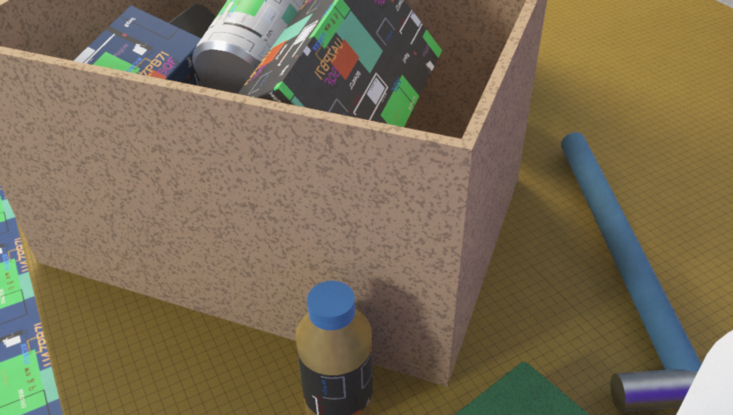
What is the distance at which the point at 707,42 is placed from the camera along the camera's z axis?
2.951 feet

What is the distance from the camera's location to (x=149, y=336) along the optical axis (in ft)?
1.832

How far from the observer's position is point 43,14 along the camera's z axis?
55.6 cm

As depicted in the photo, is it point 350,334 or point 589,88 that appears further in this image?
point 589,88

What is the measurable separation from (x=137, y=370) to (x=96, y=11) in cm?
31.3

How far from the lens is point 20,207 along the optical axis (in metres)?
0.575

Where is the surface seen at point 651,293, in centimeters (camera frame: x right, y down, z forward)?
(22.5, 6.8, 55.0)

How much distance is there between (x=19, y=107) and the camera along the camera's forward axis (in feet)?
1.608

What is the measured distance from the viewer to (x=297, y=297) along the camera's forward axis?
515 mm

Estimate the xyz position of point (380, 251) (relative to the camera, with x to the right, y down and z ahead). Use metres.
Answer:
(0.009, 0.028, 0.450)

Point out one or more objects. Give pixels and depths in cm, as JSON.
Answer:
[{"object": "hammer", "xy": [641, 293], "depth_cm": 55.5}]

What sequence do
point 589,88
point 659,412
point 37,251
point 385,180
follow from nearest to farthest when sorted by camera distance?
point 385,180 < point 659,412 < point 37,251 < point 589,88

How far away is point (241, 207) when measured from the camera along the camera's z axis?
1.550 ft

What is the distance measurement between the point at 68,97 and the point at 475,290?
0.331 m

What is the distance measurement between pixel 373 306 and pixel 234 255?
0.359 ft

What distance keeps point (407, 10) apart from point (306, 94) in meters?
0.140

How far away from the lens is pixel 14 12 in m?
0.529

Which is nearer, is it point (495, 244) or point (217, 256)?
point (217, 256)
